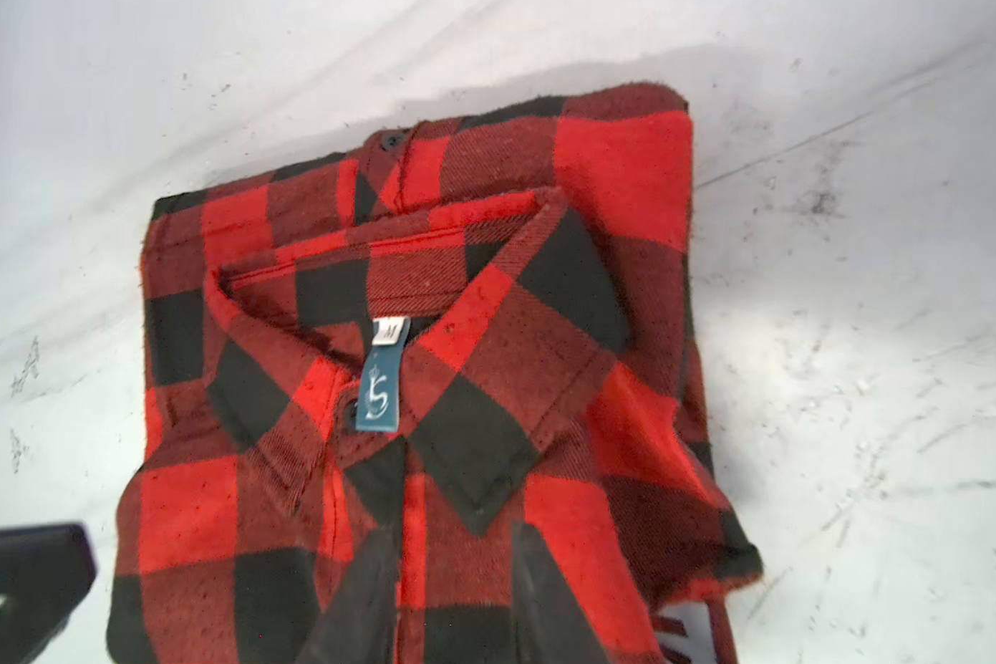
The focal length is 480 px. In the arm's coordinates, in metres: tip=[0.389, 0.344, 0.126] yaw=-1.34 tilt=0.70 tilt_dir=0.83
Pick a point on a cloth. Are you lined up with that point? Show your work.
Cloth: at (494, 561)
Where the gripper would land if it went straight down: (519, 475)
Offset right in the picture ≈ -0.008 m
Offset up in the picture ≈ -0.024 m
Picture right, in the arm's axes = (cos(yaw), sin(yaw)) = (cos(-1.34), sin(-1.34)) = (0.229, -0.973)
Picture up, in the arm's axes = (-sin(yaw), cos(yaw)) = (0.973, 0.229)
Move = offset right × picture right + offset up × picture up = -0.008 × (0.229, -0.973) + (-0.024) × (0.973, 0.229) = (-0.025, 0.002) m
New position = tip + move = (0.389, 0.344) + (-0.025, 0.002) = (0.364, 0.346) m
Distance to move = √((-0.025)² + 0.002²) = 0.025 m
Lined up (within 0.02 m)? 0.025 ≥ 0.02, so no
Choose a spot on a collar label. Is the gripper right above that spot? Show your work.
Collar label: at (375, 418)
Where the gripper would land if it went straight down: (519, 475)
Offset right in the picture ≈ -0.048 m
Offset up in the picture ≈ 0.013 m
Picture right, in the arm's axes = (cos(yaw), sin(yaw)) = (cos(-1.34), sin(-1.34)) = (0.229, -0.973)
Picture up, in the arm's axes = (-sin(yaw), cos(yaw)) = (0.973, 0.229)
Move = offset right × picture right + offset up × picture up = -0.048 × (0.229, -0.973) + 0.013 × (0.973, 0.229) = (0.002, 0.050) m
New position = tip + move = (0.389, 0.344) + (0.002, 0.050) = (0.391, 0.394) m
Distance to move = √(0.002² + 0.050²) = 0.050 m
Lined up (within 0.02 m)? 0.050 ≥ 0.02, so no
